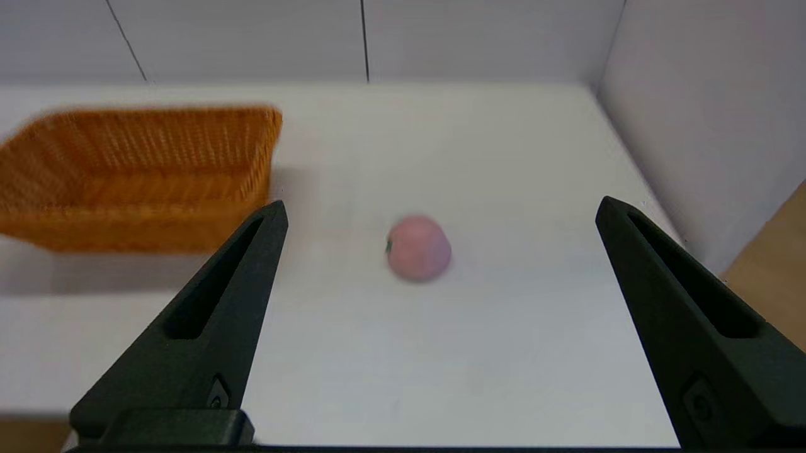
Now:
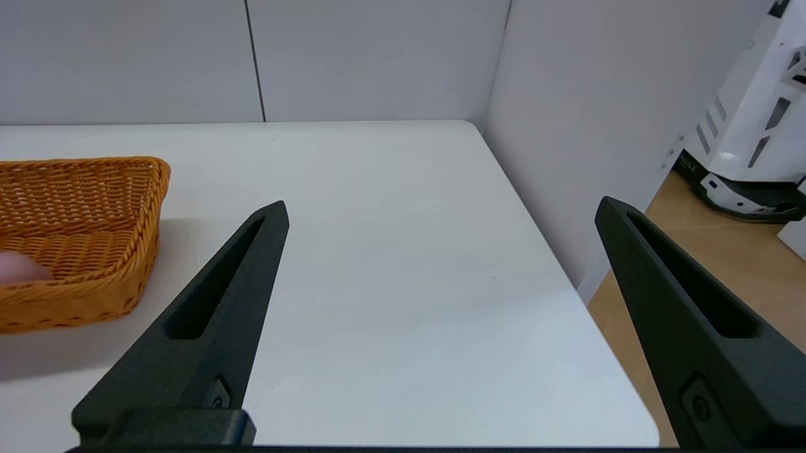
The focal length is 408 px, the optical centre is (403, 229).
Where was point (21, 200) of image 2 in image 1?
[163, 142]
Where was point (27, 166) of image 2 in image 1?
[168, 112]
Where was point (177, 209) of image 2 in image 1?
[291, 157]
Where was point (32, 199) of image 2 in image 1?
[171, 141]
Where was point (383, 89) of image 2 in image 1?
[491, 46]
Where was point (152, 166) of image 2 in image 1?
[267, 116]
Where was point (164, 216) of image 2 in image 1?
[275, 162]
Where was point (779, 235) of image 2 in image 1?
out of view
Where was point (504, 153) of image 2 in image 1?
[622, 119]
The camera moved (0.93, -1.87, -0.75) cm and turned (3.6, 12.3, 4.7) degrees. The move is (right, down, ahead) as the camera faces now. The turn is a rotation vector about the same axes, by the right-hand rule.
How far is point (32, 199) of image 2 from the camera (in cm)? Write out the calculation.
Same point in image 1: (171, 141)
Lens distortion: small
Without the rotation = (171, 141) rotated by (-3.6, -12.3, -4.7) degrees = (33, 181)
Shift in y = 181 - 199 = -18 px
Pixels from centre = 181 - 229 = -48 px
Depth = (focal length * move down - pixels from centre * move ahead) / shift = (408 * (-1.87) - (-48) * (-0.75)) / (-18) = (-762.96 - 36) / (-18) = -798.96 / (-18) = 44.4 cm
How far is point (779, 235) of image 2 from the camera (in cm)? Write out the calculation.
Same point in image 1: out of view, so can't triangulate
Depth by eye: about 165.4 cm
